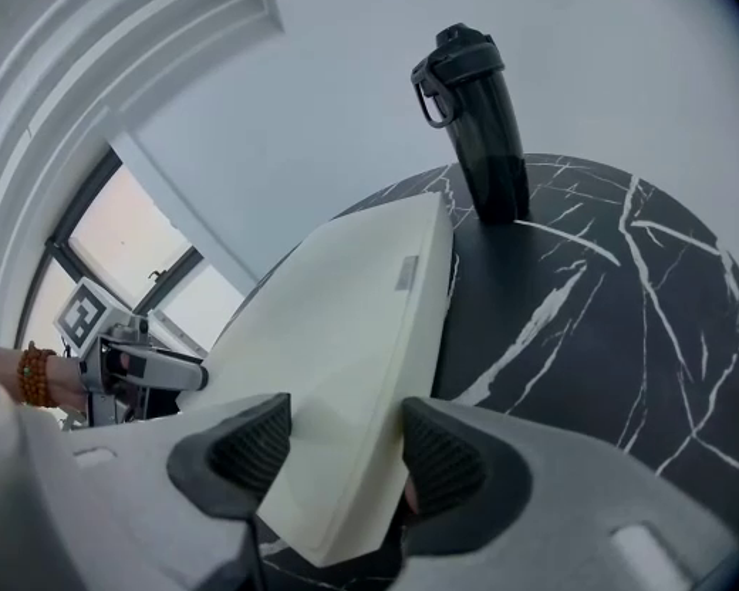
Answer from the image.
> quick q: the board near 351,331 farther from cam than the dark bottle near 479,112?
no
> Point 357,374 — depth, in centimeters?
11.0 cm
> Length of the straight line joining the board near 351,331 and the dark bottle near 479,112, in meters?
0.233 m
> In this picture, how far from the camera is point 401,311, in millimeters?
123 mm
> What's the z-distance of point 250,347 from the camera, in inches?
5.9 in
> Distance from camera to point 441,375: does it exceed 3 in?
yes
